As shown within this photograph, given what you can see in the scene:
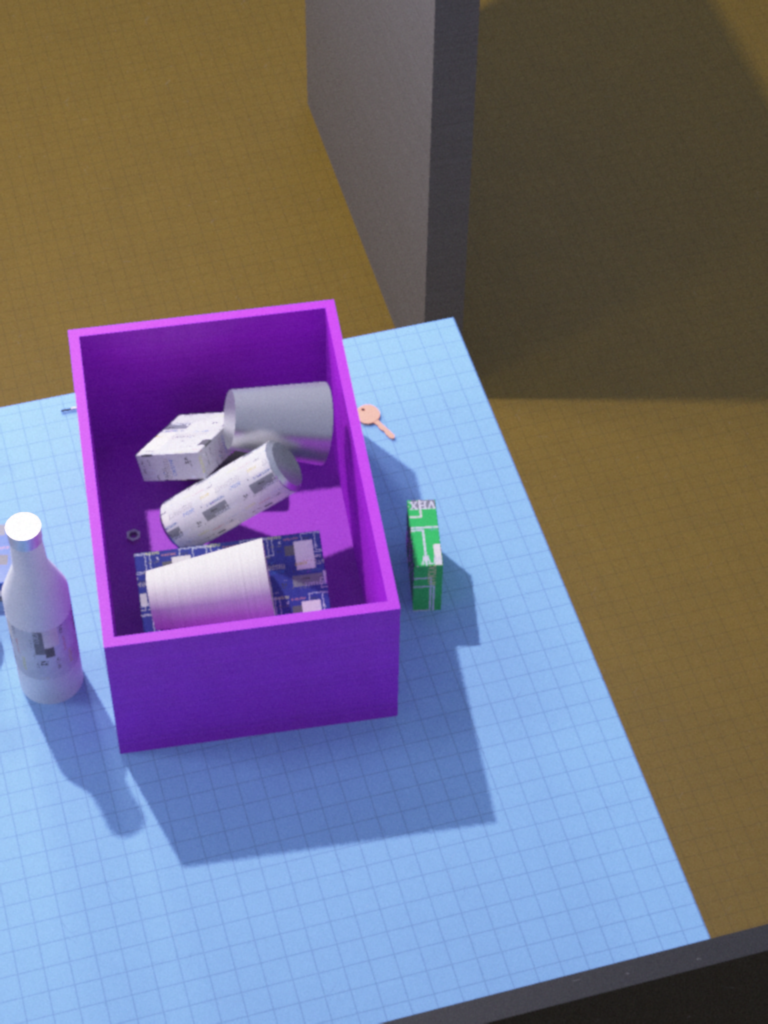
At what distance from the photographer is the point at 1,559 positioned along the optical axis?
216.8cm

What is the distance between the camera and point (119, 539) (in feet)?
7.28

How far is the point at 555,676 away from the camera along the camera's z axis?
6.972 ft

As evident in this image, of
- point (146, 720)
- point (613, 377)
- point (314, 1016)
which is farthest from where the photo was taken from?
point (613, 377)

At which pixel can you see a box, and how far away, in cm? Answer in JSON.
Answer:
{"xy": [185, 449], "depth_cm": 210.4}

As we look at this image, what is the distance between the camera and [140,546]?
2214 millimetres

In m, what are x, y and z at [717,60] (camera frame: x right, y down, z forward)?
(0.603, -0.816, 4.052)

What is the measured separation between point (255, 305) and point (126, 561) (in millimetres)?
1507

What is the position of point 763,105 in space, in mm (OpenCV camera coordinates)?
(673, -721, 3977)

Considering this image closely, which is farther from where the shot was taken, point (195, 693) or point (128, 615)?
point (128, 615)

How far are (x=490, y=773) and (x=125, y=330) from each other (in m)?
0.55

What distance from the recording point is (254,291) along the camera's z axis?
367.8cm

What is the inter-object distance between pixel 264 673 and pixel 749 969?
1.816ft

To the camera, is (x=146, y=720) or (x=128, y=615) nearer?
(x=146, y=720)

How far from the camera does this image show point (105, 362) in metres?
2.20

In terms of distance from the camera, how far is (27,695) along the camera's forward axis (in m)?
2.10

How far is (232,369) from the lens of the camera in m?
2.24

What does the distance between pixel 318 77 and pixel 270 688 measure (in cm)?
200.3
